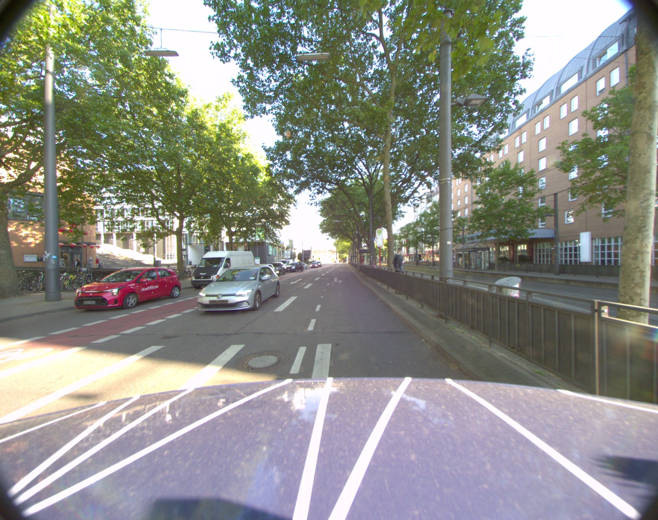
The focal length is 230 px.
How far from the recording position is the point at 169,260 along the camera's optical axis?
59482mm

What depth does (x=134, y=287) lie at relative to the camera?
8603 millimetres

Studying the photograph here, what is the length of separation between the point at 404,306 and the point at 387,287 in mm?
3312

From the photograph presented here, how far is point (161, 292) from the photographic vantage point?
992 centimetres

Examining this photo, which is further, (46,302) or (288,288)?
(288,288)

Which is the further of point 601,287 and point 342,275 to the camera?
point 342,275

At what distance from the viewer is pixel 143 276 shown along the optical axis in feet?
30.2

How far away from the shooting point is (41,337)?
5.77m

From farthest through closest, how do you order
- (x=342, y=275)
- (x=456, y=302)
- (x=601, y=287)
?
(x=342, y=275) > (x=601, y=287) > (x=456, y=302)

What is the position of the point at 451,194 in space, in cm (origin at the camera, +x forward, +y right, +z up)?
(507, 265, 148)

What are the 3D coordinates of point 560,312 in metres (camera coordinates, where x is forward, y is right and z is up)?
(2.32, 2.31, -0.50)

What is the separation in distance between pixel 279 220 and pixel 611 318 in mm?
31543

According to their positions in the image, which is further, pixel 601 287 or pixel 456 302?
pixel 601 287

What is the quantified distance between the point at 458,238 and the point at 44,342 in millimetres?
41491

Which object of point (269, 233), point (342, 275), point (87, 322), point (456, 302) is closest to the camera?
point (456, 302)

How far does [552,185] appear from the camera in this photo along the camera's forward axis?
1243 inches

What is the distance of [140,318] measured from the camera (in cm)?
742

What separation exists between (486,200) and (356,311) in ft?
80.4

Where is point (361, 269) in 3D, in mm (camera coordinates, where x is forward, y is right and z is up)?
(24135, 3272, -684)

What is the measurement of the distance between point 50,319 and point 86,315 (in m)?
0.86

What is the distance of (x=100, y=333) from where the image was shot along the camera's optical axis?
598 centimetres

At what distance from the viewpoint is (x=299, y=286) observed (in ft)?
50.9

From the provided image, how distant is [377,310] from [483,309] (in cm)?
412
